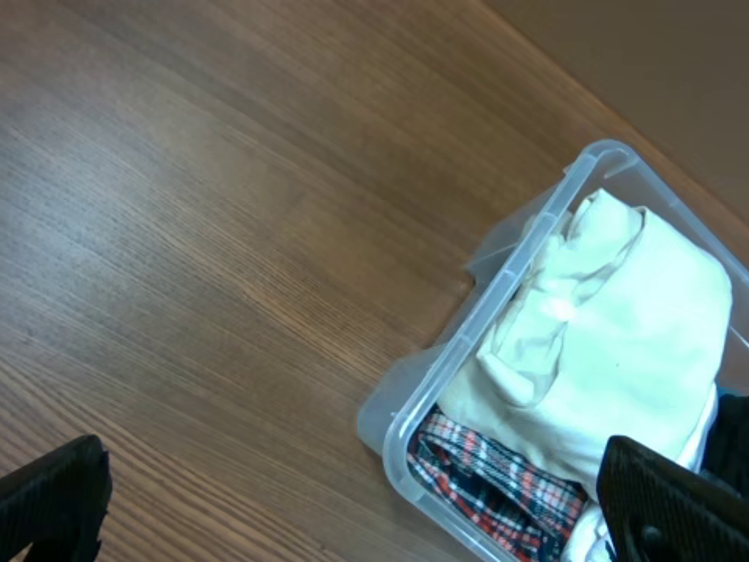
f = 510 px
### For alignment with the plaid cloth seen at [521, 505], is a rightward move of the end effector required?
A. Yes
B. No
A

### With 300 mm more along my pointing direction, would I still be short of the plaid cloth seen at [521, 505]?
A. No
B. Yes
A

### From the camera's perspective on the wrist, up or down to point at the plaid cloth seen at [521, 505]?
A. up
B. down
B

